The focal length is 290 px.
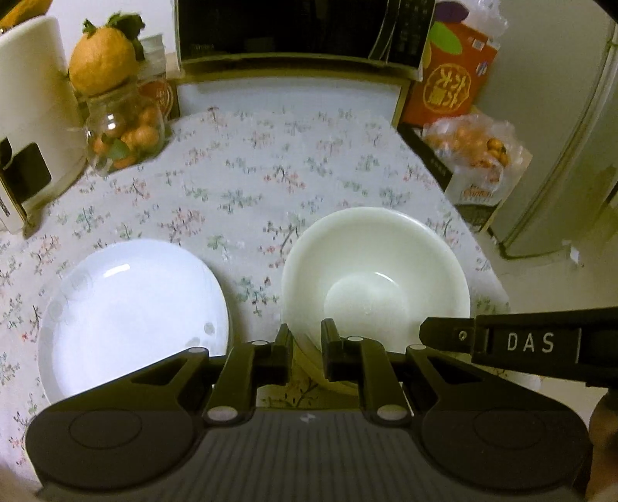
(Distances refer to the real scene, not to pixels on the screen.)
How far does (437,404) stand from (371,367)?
0.026 m

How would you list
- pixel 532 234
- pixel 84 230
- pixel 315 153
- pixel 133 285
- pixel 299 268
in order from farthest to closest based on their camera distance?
pixel 532 234
pixel 315 153
pixel 84 230
pixel 133 285
pixel 299 268

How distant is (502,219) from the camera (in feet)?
2.379

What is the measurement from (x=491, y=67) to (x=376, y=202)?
2.249ft

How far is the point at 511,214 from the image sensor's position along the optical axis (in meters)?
0.684

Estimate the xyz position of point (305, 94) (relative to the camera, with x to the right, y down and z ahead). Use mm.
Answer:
(-1, -325, 490)

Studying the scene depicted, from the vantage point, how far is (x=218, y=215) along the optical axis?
1.001ft

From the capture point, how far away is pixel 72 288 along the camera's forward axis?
19.1 centimetres

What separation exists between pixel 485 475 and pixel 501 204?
89.0 cm

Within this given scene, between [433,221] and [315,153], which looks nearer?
[433,221]

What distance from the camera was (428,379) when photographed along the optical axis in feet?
0.230

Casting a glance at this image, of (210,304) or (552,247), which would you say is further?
(552,247)

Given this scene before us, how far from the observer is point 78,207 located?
28.7cm

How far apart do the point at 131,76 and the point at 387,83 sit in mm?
478

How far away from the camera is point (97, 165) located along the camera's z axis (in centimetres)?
33.6

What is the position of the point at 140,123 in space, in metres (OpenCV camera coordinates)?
(-0.243, -0.202, 0.333)

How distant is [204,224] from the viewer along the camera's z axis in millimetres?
296

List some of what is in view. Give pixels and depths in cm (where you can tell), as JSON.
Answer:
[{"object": "fridge", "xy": [559, 154]}, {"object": "black microwave", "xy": [290, 27], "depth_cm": 34.3}, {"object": "white appliance", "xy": [30, 108]}, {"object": "white plate", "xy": [131, 309], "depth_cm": 20.6}, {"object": "flowered tablecloth", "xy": [240, 185], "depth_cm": 33.8}, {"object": "cream bowl", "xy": [374, 270], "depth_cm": 20.2}]
